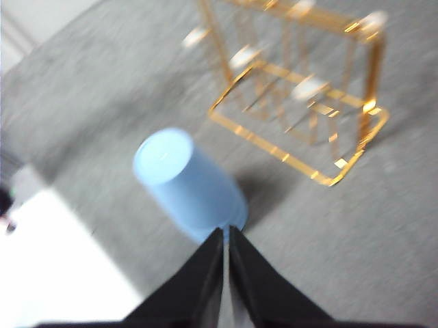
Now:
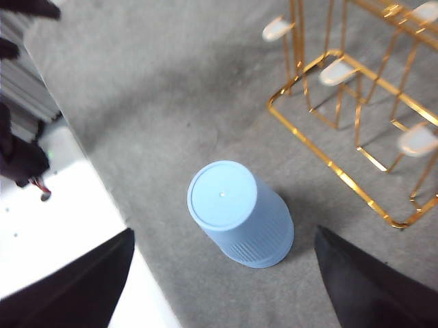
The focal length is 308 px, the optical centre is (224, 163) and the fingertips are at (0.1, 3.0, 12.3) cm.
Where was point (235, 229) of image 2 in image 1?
[179, 178]
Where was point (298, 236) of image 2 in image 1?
[250, 211]
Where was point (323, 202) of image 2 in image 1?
[266, 178]
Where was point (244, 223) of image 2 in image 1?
[185, 171]
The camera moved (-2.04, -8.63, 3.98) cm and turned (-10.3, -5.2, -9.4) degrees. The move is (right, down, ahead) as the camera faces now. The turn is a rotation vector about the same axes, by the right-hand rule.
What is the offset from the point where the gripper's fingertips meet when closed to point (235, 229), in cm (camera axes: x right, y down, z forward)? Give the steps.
Same point in image 1: (179, 178)
Lens distortion: small
Corrected for the turn = (179, 178) rotated by (10.3, 5.2, 9.4) degrees = (210, 117)
Parallax in y = 117 - 229 = -112 px
Pixels from centre = 117 - 163 = -46 px
Depth = (focal length * move down - pixels from centre * move ahead) / parallax = (308 * (-8.63) - (-46) * 3.98) / (-112) = (-2658.04 - (-183.08)) / (-112) = -2474.96 / (-112) = 22.1 cm
Right of the camera = (x - centre x) * depth / focal length = (235 - 224) * 22.1 / 308 = 0.8 cm
Down from the camera = (y - centre y) * depth / focal length = (229 - 163) * 22.1 / 308 = 4.7 cm
From the fingertips = (right, down, depth) - fingertips = (0.8, 4.7, 22.1) - (0.1, 3.0, 12.3) = (0.7, 1.7, 9.8) cm
Would the fingertips close on that exact spot? no
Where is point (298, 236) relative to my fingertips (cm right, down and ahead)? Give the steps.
Same point in image 1: (250, 211)
Lens distortion: small
Corrected for the turn = (250, 211) rotated by (10.3, 5.2, 9.4) degrees = (274, 162)
Parallax in y = 162 - 236 = -74 px
Pixels from centre = 162 - 163 = -1 px
Depth = (focal length * move down - pixels from centre * move ahead) / parallax = (308 * (-8.63) - (-1) * 3.98) / (-74) = (-2658.04 - (-3.98)) / (-74) = -2654.06 / (-74) = 35.9 cm
Right of the camera = (x - centre x) * depth / focal length = (298 - 224) * 35.9 / 308 = 8.6 cm
Down from the camera = (y - centre y) * depth / focal length = (236 - 163) * 35.9 / 308 = 8.5 cm
From the fingertips = (right, down, depth) - fingertips = (8.6, 8.5, 35.9) - (0.1, 3.0, 12.3) = (8.5, 5.5, 23.6) cm
Would the fingertips close on that exact spot? no
